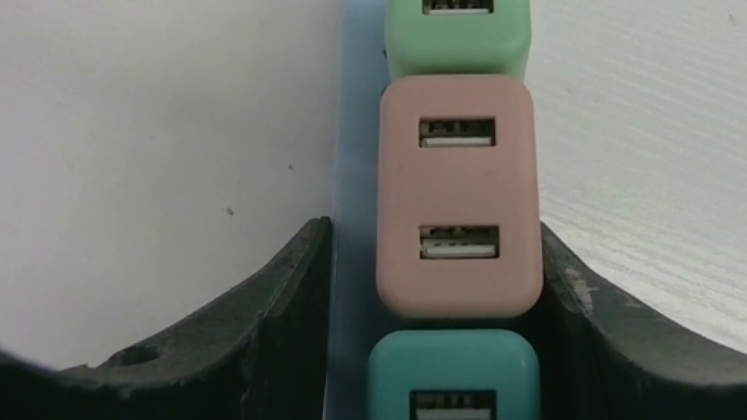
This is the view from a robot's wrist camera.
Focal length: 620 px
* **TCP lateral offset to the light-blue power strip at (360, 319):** left by 15 mm
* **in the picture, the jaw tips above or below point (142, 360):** above
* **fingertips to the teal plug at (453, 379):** 62 mm
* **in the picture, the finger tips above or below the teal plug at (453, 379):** above
